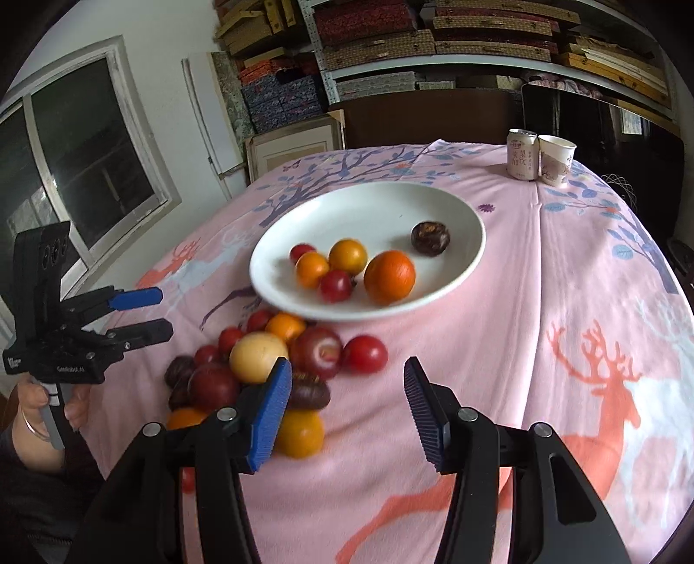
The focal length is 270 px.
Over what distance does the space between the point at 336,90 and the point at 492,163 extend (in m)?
1.07

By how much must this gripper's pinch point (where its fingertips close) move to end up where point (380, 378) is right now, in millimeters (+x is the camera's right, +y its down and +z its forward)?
(22, 24, 61)

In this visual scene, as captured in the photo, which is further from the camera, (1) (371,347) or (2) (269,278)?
(2) (269,278)

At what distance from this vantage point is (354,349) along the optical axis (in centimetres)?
18.2

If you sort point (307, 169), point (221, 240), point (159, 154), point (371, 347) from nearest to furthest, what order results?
point (371, 347) < point (221, 240) < point (307, 169) < point (159, 154)

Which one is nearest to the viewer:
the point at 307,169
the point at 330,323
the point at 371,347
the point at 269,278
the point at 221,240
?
the point at 371,347

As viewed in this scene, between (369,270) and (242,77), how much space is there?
179.9cm

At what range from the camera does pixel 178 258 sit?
1.402 ft

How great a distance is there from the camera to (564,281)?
200 millimetres

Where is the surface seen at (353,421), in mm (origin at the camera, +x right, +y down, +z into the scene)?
(3, 85, 168)

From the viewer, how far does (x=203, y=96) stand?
3.391 ft

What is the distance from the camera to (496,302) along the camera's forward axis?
0.689ft

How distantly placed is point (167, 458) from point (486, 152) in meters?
0.69

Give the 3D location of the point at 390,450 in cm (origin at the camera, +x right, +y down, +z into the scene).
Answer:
(2.6, 9.7, 14.6)

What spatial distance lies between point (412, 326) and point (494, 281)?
9.4 cm

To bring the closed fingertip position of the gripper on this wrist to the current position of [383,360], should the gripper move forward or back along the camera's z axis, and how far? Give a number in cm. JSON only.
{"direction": "forward", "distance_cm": 5.4}

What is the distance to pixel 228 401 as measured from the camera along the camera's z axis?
0.508 ft

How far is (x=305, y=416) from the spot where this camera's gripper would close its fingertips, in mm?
49

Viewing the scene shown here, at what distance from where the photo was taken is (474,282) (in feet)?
0.77

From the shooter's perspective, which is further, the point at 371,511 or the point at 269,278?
the point at 269,278

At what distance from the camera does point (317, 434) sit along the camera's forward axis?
146 mm

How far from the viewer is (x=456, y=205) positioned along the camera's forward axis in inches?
11.35

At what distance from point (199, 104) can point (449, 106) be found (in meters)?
1.31

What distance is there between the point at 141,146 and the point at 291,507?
1.59 meters

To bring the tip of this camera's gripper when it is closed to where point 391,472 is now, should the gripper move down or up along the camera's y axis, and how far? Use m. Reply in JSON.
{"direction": "down", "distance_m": 0.070}

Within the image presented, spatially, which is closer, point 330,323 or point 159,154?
point 330,323

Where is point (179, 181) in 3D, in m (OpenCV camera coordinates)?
(-0.906, -0.615, 1.126)
